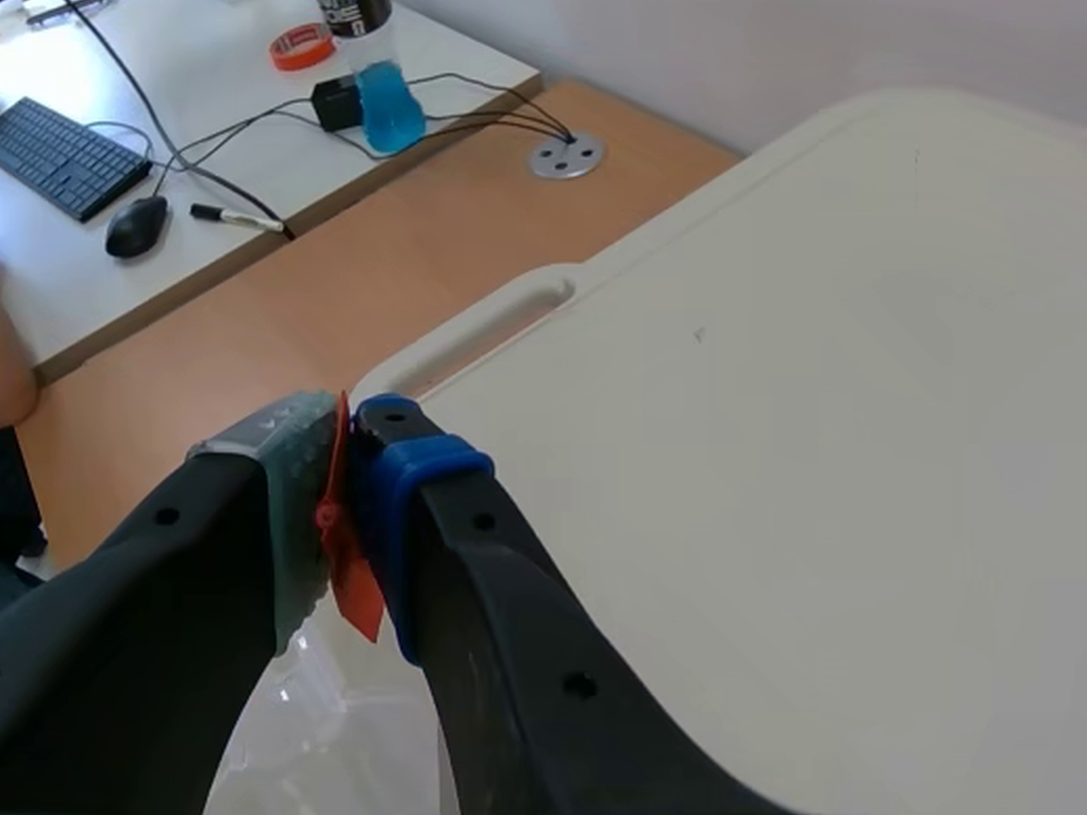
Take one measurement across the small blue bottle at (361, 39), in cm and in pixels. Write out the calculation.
Physical size ≈ 5.8 cm
Edges: (339, 47), (392, 29)
Apparent size = sqrt((392 - 339)^2 + (47 - 29)^2) = 56 px
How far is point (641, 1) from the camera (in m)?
0.758
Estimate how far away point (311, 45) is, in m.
1.101
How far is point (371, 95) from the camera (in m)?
0.875
